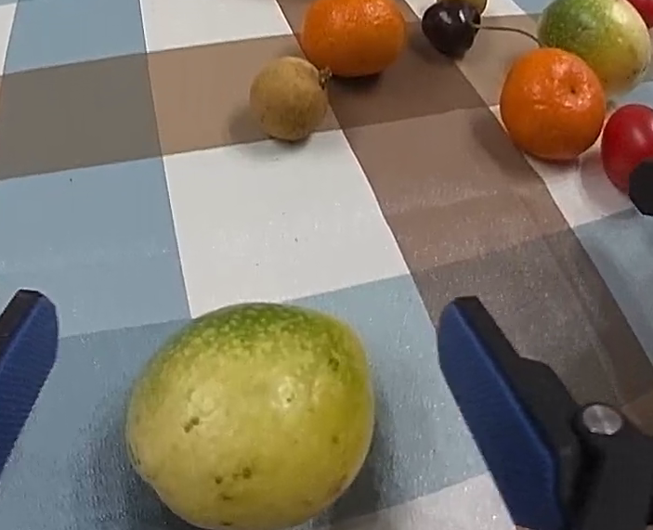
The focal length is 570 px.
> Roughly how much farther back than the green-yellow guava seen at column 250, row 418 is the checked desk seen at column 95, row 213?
Depth difference is 9.3 cm.
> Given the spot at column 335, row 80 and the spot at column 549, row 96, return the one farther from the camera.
Probably the spot at column 335, row 80.
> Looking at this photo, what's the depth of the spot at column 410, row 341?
19.4 cm from the camera.
